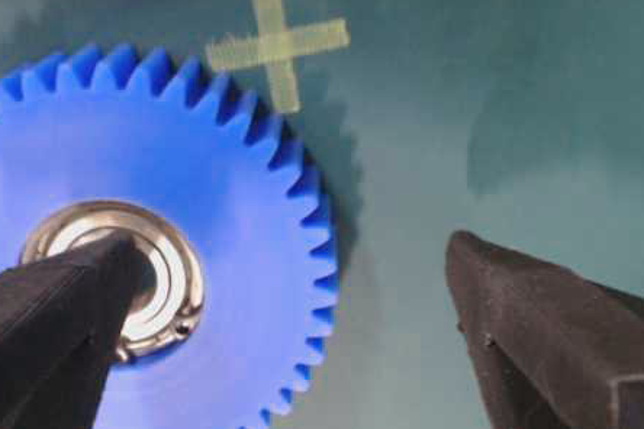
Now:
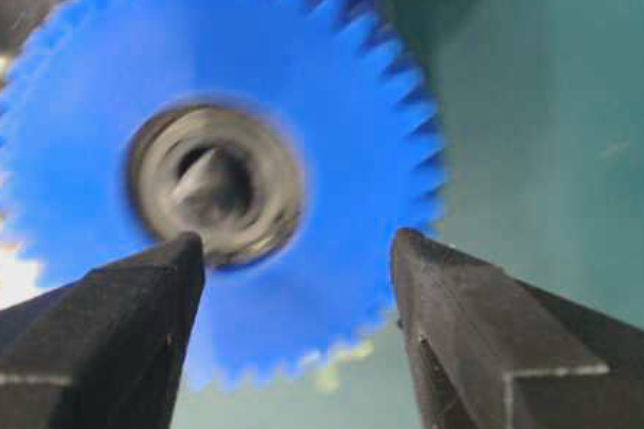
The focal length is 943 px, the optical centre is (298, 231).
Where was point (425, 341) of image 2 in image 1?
on the gripper
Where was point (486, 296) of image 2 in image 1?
on the gripper
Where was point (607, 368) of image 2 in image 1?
on the gripper
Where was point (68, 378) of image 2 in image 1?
on the gripper
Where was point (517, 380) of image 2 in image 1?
on the gripper
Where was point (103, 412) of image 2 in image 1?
on the gripper
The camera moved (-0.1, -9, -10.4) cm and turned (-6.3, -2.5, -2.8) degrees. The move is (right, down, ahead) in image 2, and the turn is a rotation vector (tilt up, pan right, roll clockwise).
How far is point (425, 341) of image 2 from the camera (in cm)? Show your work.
In image 1: it moves with the camera, so can't triangulate
Estimated depth ≈ 13.0 cm
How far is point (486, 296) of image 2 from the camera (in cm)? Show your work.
In image 1: it moves with the camera, so can't triangulate
Estimated depth ≈ 11.6 cm
